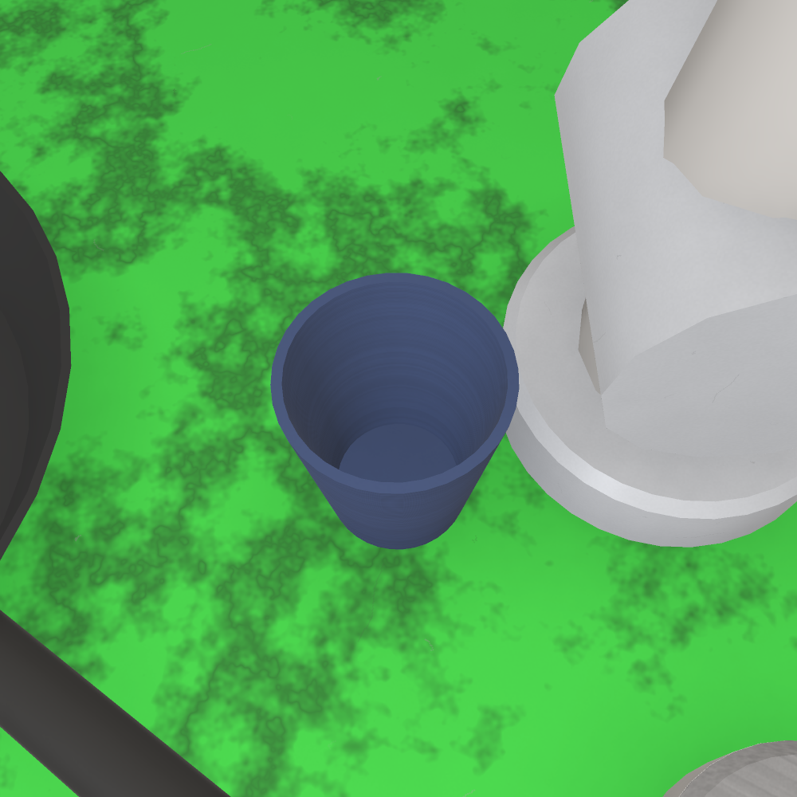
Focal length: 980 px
how far between the spot at (439, 386) and the cup at (395, 402)
Roughly is fine.
Roughly 21 millimeters.
how far between the spot at (319, 374) and the spot at (343, 6)
Roughly is fine.
Roughly 214 millimeters.
how far between the spot at (526, 622) and the spot at (378, 548)
Roughly is fine.
Roughly 53 millimeters.
how far between the spot at (87, 654) and the spot at (99, 33)
Roughly is fine.
Roughly 265 millimeters.
Give me the range from the camera to the cup at (395, 402). Roughly is fine.
323 millimeters, roughly.
Next: depth of the spot at (99, 33) minus depth of the spot at (87, 654). Roughly is fine.
Roughly 117 millimeters.
